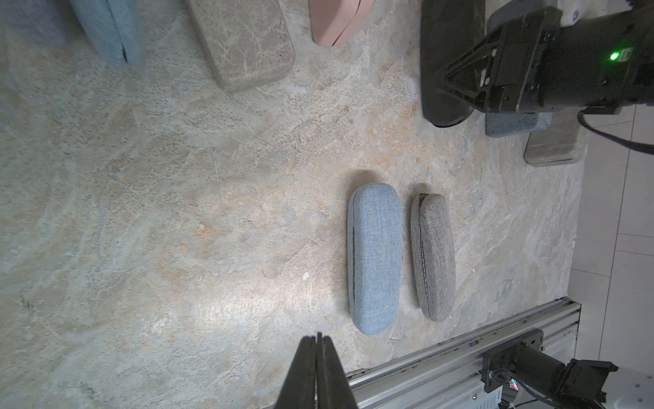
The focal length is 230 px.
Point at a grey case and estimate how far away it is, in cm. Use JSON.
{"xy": [432, 240], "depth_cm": 26.9}
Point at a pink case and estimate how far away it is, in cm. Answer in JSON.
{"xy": [337, 16], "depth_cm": 18.2}
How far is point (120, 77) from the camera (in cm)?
16.6
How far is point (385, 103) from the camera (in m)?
0.27
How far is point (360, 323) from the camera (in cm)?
24.7
